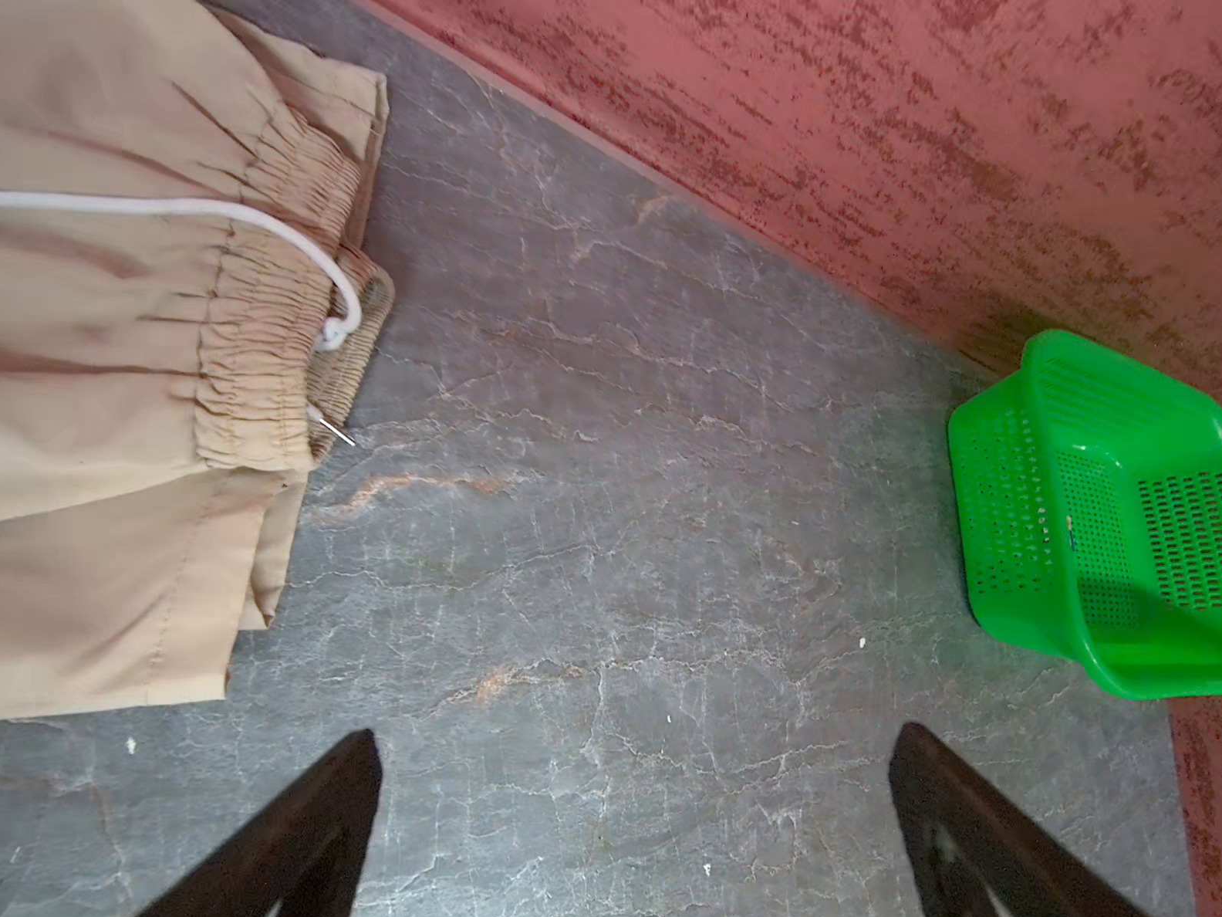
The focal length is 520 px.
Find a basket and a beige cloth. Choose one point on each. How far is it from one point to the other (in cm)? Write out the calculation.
Basket: at (1121, 561), depth: about 56.8 cm
Beige cloth: at (113, 374), depth: about 19.8 cm
Gap in the image plane: about 74.4 cm
Depth gap = 56.8 - 19.8 = 37.0 cm
Total distance = sqrt(gap in the image plane^2 + depth gap^2) = sqrt(74.4^2 + 37.0^2) = 83.1 cm
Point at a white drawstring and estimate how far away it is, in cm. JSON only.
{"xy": [77, 201], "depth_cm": 20.9}
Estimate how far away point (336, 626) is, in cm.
25.0
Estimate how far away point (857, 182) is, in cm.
40.4
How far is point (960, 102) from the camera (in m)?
0.337
